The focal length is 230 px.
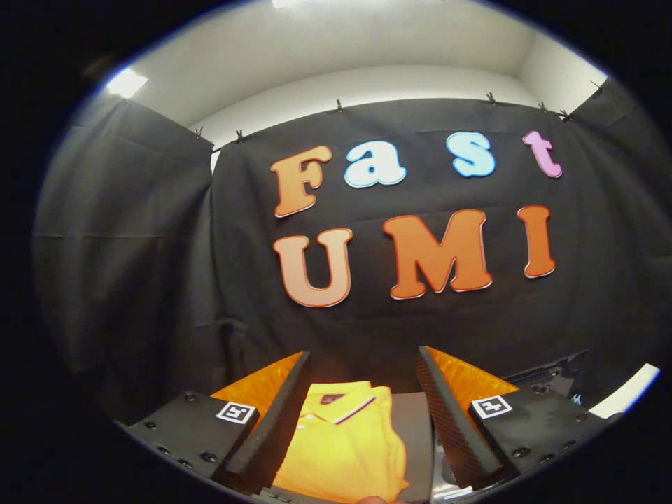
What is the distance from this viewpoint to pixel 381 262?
0.768m

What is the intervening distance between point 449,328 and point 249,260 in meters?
0.835

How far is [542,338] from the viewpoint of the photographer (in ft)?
1.844

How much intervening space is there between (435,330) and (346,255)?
1.476 ft

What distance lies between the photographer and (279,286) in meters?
0.870

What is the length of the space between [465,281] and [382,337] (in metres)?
0.377

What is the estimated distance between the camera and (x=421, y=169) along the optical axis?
0.762 meters

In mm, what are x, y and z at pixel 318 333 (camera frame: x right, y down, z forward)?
(-76, 359, 820)

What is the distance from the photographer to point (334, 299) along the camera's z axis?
80.5 cm

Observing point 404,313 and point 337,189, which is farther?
point 337,189

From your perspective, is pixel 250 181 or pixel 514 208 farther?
pixel 250 181

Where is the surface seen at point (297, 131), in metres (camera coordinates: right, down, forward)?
(-0.205, -0.657, 0.918)

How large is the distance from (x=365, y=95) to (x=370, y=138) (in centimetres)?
79.5

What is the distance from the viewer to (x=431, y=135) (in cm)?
75.7

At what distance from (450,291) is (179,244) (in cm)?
98.8

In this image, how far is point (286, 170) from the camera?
0.896 m

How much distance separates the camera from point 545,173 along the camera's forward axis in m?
0.594

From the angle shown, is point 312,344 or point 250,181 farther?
point 250,181

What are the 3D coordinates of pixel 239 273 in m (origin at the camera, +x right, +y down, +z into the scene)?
(-0.404, 0.099, 0.877)

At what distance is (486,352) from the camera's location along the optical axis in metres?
0.637

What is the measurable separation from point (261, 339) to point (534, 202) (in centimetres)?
131.0
